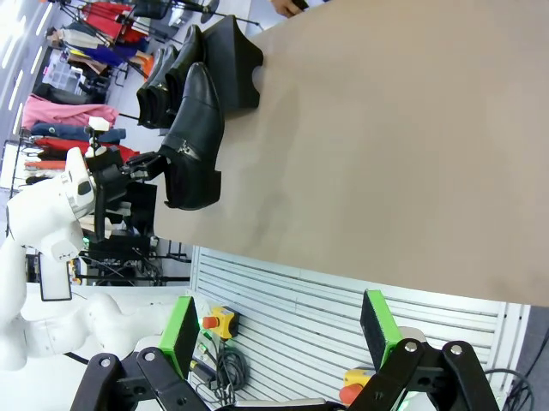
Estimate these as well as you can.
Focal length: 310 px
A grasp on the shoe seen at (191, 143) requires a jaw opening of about 4.0 in.
